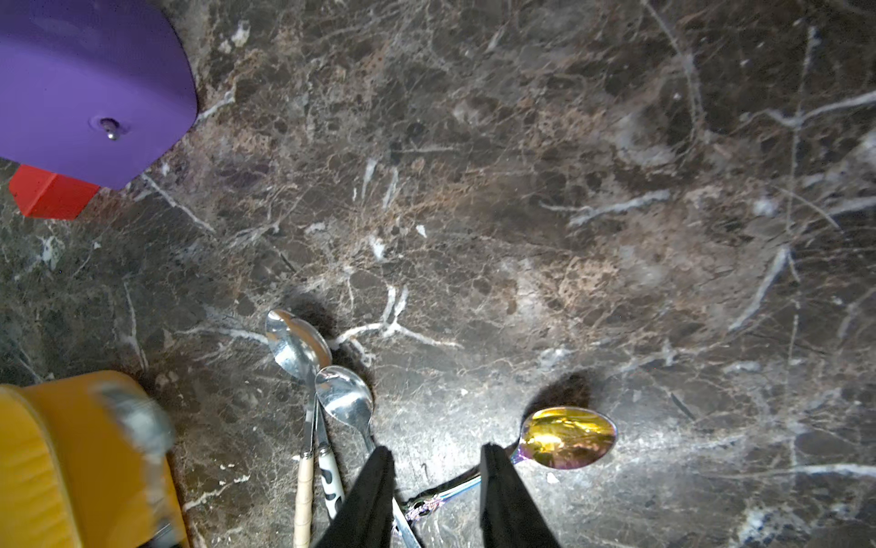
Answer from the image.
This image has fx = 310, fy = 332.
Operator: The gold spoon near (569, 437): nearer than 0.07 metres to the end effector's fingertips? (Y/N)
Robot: N
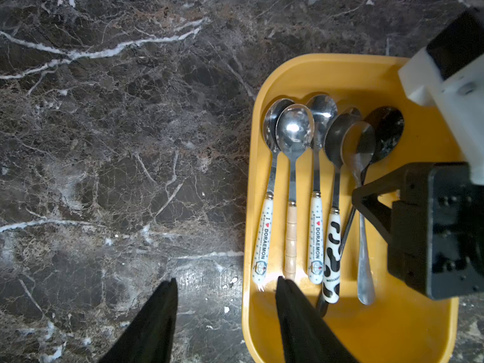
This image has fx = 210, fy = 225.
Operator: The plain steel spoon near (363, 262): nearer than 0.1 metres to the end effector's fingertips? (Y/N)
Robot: N
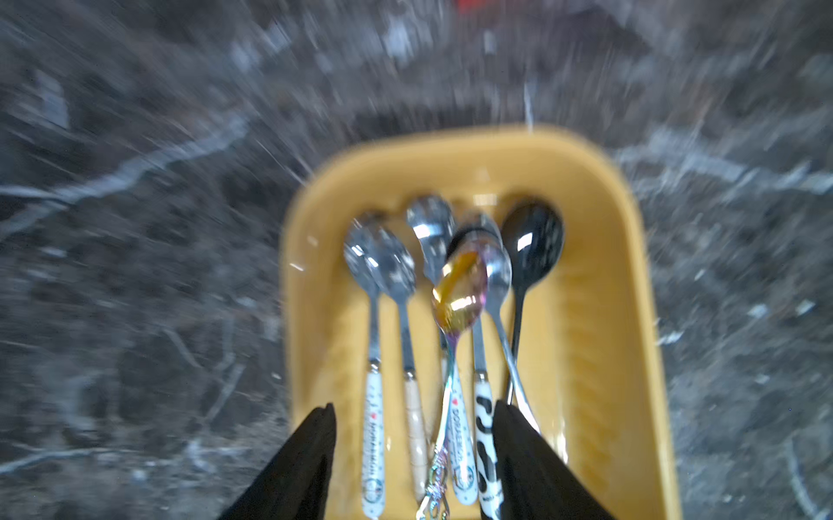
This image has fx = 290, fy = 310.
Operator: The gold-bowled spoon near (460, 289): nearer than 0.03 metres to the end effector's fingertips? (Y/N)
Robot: N
